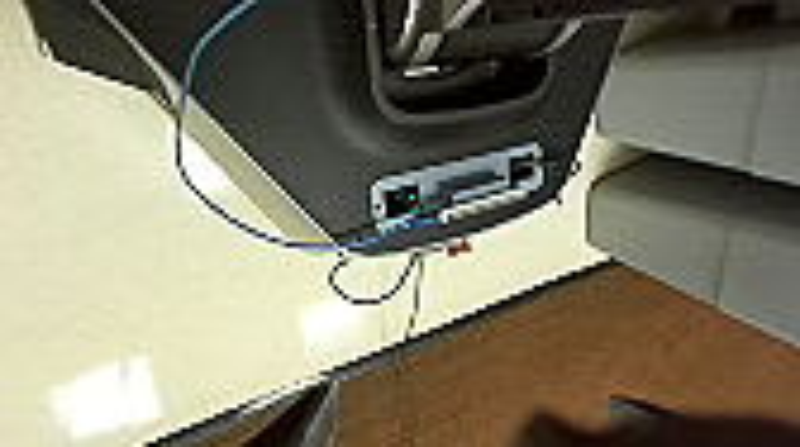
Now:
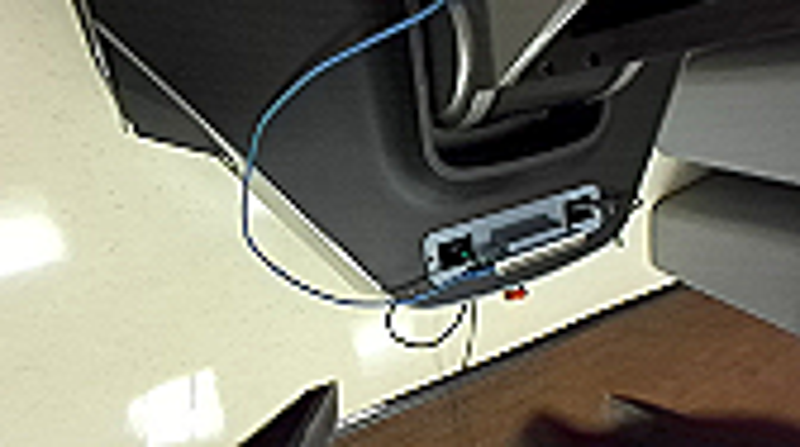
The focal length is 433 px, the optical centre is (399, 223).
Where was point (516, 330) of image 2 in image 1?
[459, 302]
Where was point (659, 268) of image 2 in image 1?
[592, 245]
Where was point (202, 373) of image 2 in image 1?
[134, 346]
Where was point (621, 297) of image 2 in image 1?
[556, 273]
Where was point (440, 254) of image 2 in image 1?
[387, 202]
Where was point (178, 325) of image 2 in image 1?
[106, 288]
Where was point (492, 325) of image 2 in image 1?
[435, 296]
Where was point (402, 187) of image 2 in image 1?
[349, 129]
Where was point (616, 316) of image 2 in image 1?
[554, 289]
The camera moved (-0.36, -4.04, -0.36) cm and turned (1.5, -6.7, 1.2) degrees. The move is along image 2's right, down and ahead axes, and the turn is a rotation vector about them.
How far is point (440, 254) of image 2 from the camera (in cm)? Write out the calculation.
Match in image 1: (387, 202)
Lens distortion: small
Corrected for the turn = (387, 202) rotated by (-1.5, 6.7, -1.2) degrees = (437, 213)
Shift in y = 213 − 254 = -41 px
Pixels from centre = 213 − 223 = -10 px
Depth = (focal length × move down − pixels from centre × move ahead) ÷ shift = (433 × (-4.04) − (-10) × (-0.36)) ÷ (-41) = (-1749.32 − 3.6) ÷ (-41) = -1752.92 ÷ (-41) = 42.8 cm
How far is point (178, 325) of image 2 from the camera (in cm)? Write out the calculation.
Match in image 1: (106, 288)
Lens distortion: small
Corrected for the turn = (106, 288) rotated by (-1.5, 6.7, -1.2) degrees = (175, 300)
Shift in y = 300 − 325 = -25 px
Pixels from centre = 300 − 223 = 77 px
Depth = (focal length × move down − pixels from centre × move ahead) ÷ shift = (433 × (-4.04) − 77 × (-0.36)) ÷ (-25) = (-1749.32 − (-27.72)) ÷ (-25) = -1721.6 ÷ (-25) = 68.9 cm
